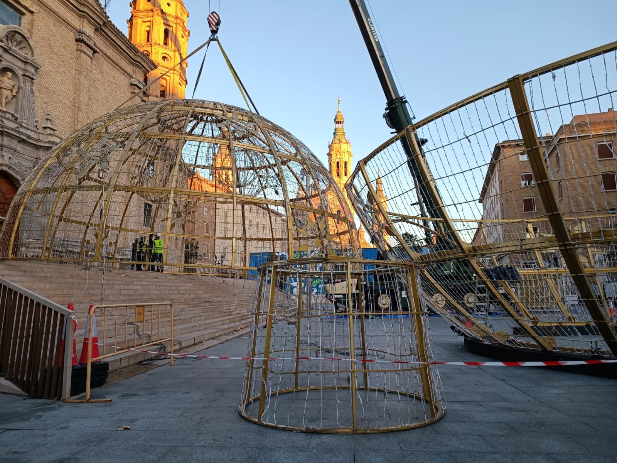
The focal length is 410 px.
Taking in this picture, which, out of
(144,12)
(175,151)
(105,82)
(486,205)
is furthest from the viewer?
(144,12)

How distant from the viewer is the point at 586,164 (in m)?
3.65

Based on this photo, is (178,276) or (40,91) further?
(40,91)

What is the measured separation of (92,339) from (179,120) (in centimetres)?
792

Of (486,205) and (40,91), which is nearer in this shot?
(486,205)

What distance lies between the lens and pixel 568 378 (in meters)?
5.94

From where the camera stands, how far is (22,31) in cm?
1911

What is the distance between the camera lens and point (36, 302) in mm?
5129

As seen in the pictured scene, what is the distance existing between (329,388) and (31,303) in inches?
156

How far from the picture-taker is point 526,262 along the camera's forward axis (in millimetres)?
5852

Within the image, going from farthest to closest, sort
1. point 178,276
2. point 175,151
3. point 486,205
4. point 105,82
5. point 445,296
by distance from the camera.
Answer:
point 105,82, point 178,276, point 175,151, point 445,296, point 486,205

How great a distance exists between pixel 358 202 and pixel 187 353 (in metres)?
4.67

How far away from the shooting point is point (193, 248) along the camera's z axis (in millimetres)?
12133

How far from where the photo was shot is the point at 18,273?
876cm

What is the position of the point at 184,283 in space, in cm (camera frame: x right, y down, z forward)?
(-424, 177, 1413)

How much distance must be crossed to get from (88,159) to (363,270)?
9.01 metres

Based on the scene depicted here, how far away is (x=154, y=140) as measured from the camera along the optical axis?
11.7 m

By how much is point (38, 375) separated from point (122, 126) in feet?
27.3

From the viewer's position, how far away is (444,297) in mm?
6062

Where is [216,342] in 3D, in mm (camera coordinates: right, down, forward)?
(-2174, 2610, 9727)

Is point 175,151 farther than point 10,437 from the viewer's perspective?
Yes

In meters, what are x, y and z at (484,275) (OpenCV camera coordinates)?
(2.23, 0.55, 5.21)

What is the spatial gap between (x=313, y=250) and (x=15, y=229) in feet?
26.7
